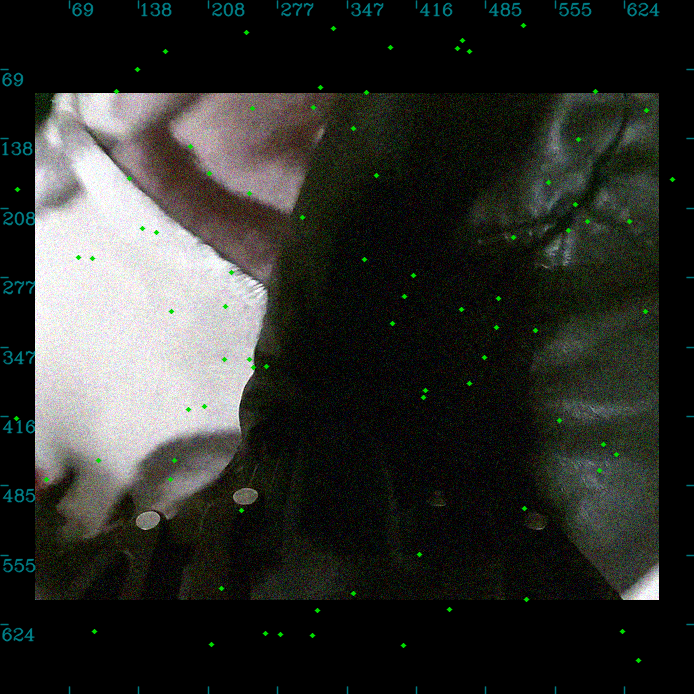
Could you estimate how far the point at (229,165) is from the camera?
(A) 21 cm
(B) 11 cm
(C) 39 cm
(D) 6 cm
B

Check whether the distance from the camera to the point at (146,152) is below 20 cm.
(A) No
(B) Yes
B

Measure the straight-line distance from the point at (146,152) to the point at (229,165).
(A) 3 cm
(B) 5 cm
B

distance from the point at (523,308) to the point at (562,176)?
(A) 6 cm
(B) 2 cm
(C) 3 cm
A

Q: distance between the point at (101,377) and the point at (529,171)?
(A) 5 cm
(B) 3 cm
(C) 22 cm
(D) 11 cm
C

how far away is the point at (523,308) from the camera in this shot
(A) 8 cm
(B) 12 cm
B

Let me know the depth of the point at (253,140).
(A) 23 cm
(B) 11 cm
B

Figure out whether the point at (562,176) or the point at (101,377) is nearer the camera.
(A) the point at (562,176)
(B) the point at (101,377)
A

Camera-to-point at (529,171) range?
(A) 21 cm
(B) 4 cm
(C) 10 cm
C

